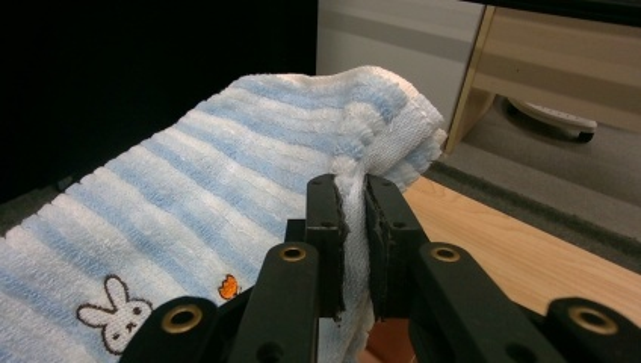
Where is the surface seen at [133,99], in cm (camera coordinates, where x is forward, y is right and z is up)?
(105.0, -59.8, 26.4)

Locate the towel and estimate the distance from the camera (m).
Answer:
[188,188], 0.138 m

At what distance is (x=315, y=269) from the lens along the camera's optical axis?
2.54 inches

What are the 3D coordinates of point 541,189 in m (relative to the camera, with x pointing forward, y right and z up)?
(1.258, 0.856, -0.034)

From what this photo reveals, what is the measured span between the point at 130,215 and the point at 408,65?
1352 millimetres

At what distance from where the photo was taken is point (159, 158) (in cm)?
15.3

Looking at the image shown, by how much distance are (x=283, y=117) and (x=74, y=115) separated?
109.1cm

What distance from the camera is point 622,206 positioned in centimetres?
118.3

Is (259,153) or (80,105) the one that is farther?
(80,105)

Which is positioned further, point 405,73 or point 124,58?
point 405,73

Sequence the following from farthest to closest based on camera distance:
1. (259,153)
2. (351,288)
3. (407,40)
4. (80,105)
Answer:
1. (407,40)
2. (80,105)
3. (259,153)
4. (351,288)

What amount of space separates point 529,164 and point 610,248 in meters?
0.434

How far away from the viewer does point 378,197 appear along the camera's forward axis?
0.091 meters

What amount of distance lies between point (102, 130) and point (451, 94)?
124.2 cm

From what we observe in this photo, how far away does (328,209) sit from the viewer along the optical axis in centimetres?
8.6

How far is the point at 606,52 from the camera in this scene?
0.949m

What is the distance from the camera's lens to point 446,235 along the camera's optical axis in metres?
0.359

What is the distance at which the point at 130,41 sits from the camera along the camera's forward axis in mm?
960
